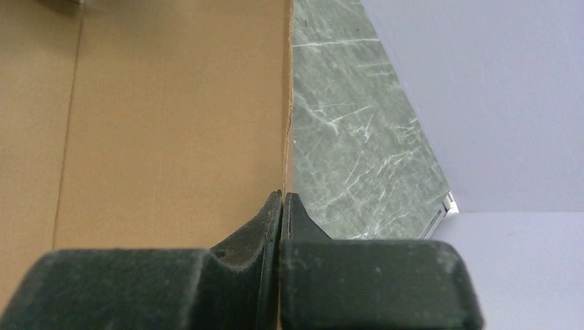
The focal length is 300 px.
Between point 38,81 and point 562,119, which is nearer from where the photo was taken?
point 38,81

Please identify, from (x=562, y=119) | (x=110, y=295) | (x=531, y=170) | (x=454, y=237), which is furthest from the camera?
(x=454, y=237)

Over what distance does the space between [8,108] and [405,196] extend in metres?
0.51

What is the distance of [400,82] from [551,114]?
0.754 feet

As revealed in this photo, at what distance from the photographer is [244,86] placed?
0.26 meters

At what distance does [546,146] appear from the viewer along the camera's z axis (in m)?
0.45

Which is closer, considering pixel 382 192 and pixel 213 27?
pixel 213 27

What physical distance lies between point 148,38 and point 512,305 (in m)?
0.53

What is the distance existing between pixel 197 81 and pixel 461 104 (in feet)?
1.44

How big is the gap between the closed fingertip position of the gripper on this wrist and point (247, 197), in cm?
9.3

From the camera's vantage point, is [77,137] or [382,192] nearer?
[77,137]

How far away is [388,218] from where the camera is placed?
48.2cm

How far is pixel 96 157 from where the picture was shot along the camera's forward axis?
245 mm

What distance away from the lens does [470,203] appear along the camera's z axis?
58.9 cm

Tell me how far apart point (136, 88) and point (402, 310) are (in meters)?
0.28

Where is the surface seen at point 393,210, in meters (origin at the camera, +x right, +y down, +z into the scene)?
(0.158, 0.078, 0.492)

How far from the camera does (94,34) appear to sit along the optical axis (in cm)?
26.3

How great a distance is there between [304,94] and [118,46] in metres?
0.23

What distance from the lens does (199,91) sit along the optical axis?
0.866 feet

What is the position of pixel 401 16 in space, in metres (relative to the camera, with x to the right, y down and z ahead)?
(0.173, -0.245, 0.493)

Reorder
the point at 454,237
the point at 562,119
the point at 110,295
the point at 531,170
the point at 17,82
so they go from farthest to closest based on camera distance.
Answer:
1. the point at 454,237
2. the point at 531,170
3. the point at 562,119
4. the point at 17,82
5. the point at 110,295

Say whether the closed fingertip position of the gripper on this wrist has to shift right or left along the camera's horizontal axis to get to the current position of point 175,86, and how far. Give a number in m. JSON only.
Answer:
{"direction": "left", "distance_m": 0.102}

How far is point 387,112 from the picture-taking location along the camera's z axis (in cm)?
51.7

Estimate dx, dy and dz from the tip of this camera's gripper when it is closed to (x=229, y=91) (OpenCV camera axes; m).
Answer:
(-0.053, -0.082, 0.112)

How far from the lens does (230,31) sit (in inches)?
10.72

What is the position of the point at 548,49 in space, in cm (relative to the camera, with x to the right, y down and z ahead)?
(33.2, -15.2, 39.1)

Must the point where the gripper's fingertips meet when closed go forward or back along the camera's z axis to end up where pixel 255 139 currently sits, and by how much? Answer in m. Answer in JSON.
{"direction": "forward", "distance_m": 0.098}
